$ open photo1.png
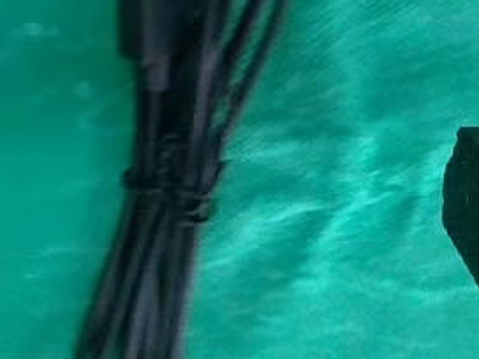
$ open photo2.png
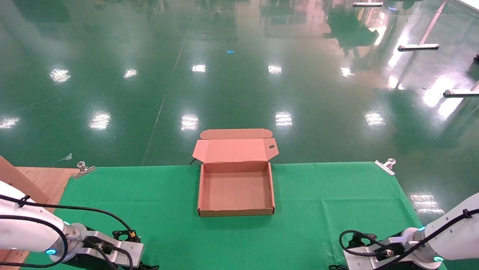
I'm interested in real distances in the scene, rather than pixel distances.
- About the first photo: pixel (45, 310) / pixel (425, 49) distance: 93 millimetres
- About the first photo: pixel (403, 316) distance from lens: 176 millimetres
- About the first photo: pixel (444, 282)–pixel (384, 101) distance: 45 millimetres
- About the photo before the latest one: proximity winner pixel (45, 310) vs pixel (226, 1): pixel (226, 1)
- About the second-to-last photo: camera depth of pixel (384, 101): 157 millimetres
